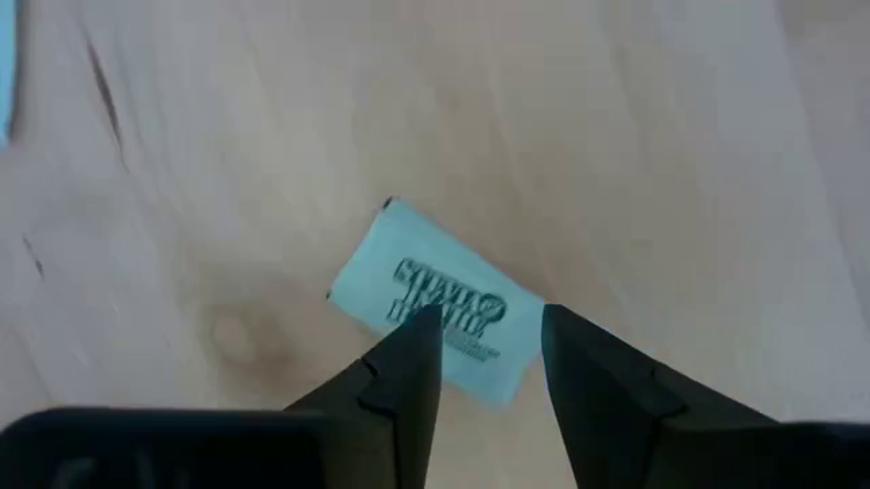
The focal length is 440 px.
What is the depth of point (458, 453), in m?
0.14
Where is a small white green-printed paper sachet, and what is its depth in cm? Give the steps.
Position in the image: (412, 269)
Endpoints: (359, 246), (531, 360)
Apparent span = sqrt((531 - 359)^2 + (360 - 246)^2) = 206 px
True span ≈ 6.4 cm
Distance = focal length * true span / apparent span = 440 * 6.4 / 206 = 13.7 cm
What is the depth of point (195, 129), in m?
0.13
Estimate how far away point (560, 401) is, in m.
0.09
